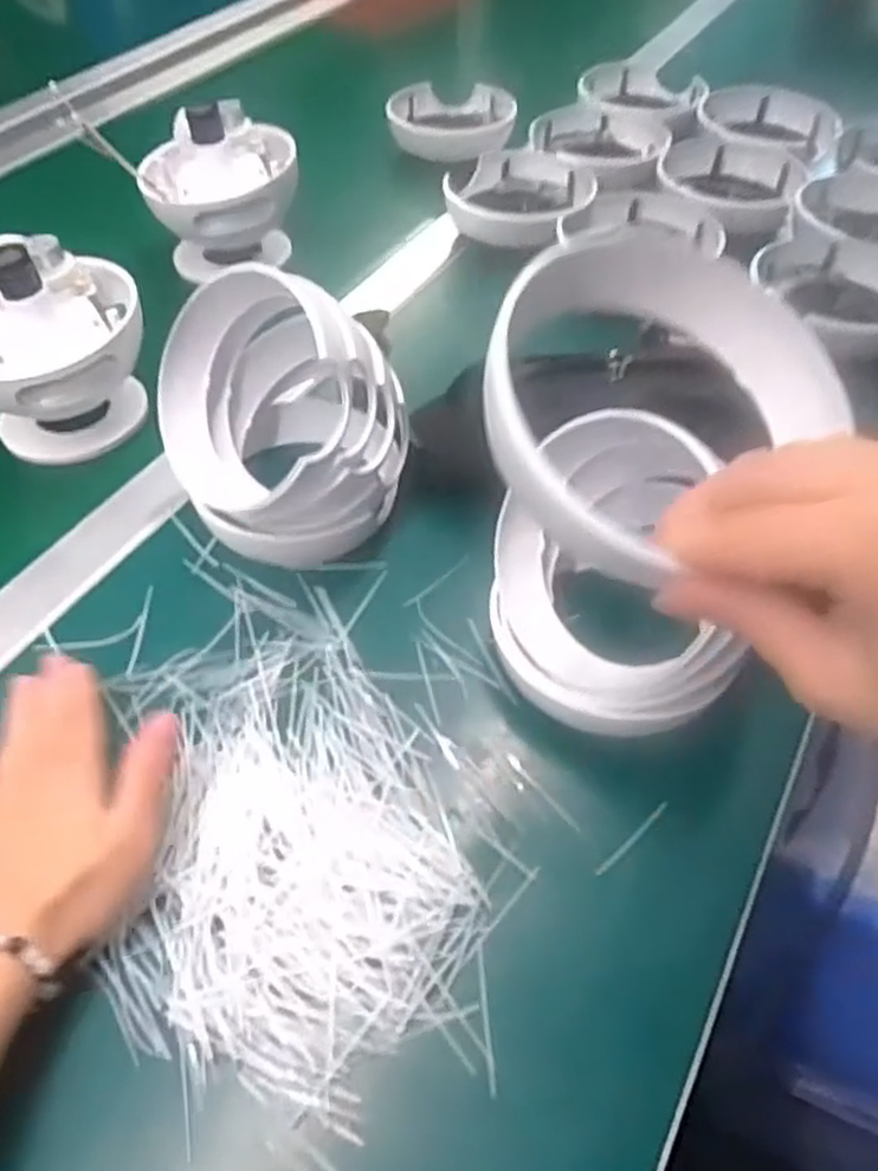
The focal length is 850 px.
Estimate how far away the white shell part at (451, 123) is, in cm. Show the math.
Opposite edges: (385, 113), (517, 115)
Physical size ≈ 12.4 cm
Size in the image = √((517 − 385)² + (115 − 113)²) = 132 px
Distance from the camera = focal length × physical size / size in the image = 850 × 12.4 / 132 = 79.8 cm
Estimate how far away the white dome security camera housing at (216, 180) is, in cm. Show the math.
Opposite edges: (205, 102), (205, 282)
Physical size ≈ 13.8 cm
Size in the image = 282 − 102 = 180 px
Distance from the camera = focal length × physical size / size in the image = 850 × 13.8 / 180 = 65.2 cm
